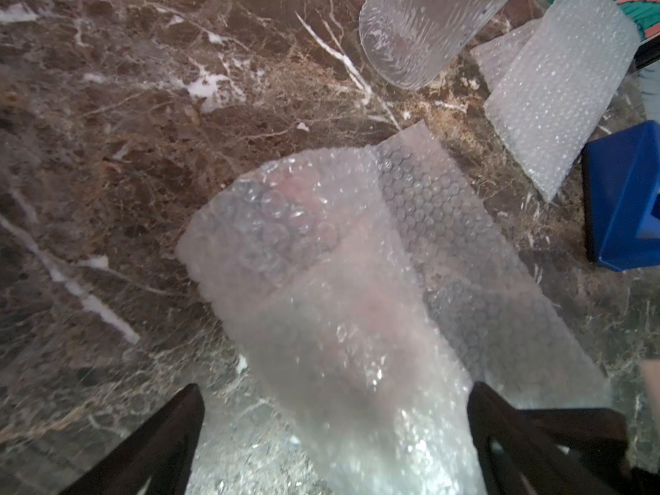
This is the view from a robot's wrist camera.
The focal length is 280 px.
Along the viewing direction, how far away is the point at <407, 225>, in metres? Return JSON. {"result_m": 0.225}
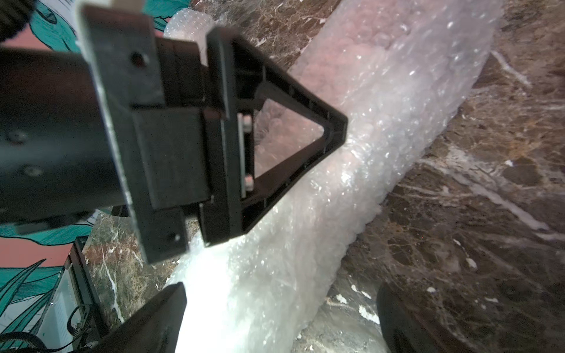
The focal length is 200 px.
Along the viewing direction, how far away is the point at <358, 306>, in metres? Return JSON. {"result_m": 0.150}
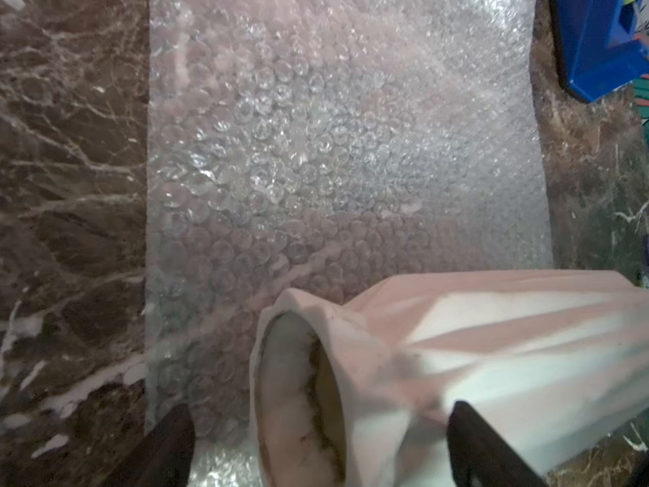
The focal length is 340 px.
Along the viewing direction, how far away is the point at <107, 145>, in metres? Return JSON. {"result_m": 0.125}
